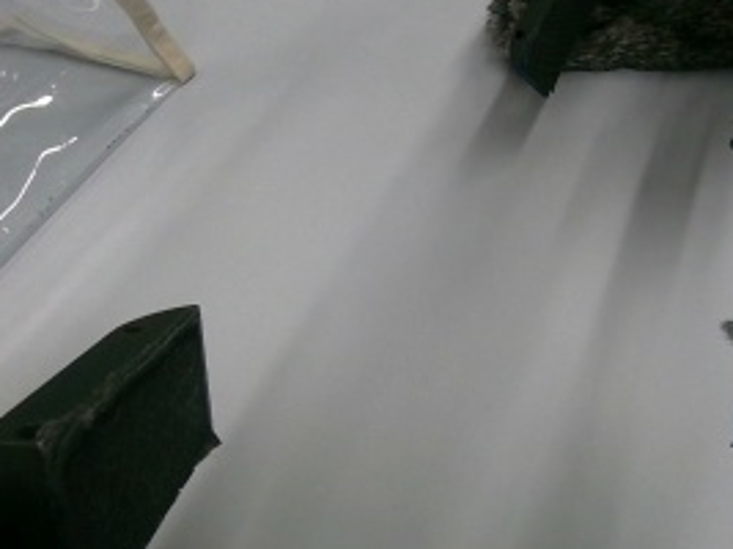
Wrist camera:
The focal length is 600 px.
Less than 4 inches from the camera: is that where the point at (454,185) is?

no

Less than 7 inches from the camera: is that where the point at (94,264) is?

no

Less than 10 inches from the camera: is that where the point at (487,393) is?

yes

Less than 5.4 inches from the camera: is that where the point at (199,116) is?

no

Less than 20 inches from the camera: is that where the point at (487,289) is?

yes

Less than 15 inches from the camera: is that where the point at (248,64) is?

yes

